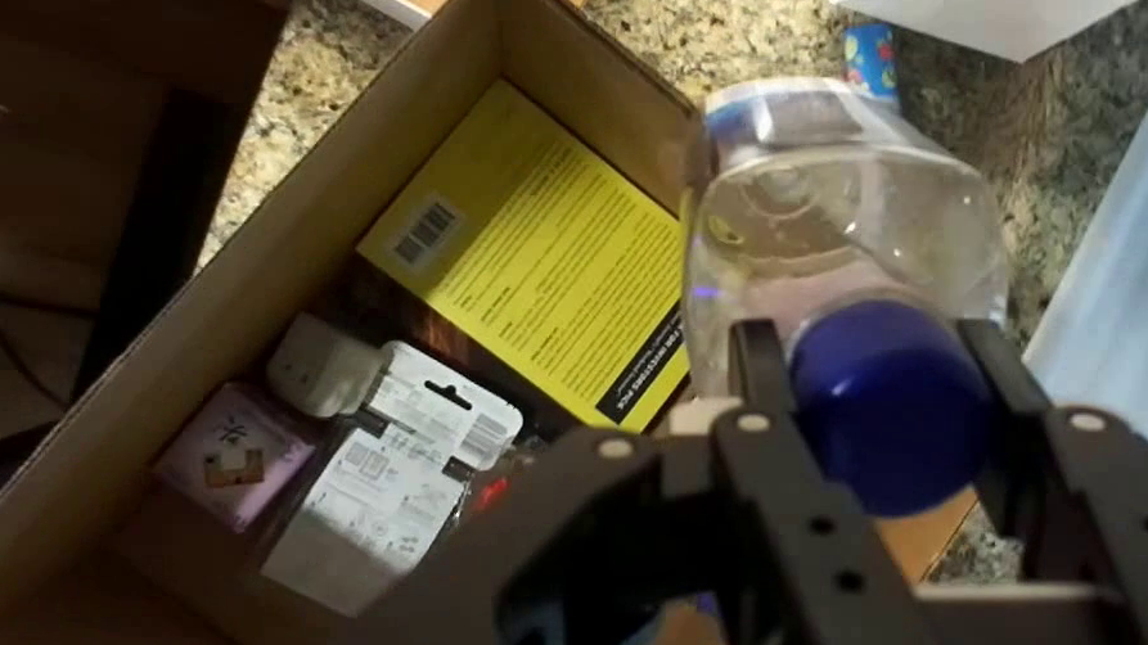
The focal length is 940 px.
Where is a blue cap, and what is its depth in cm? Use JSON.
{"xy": [894, 396], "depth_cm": 14.1}
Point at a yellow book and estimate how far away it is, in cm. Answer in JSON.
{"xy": [522, 238], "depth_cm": 58.7}
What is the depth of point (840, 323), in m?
0.152
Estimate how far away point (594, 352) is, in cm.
59.8
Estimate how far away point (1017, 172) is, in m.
0.607
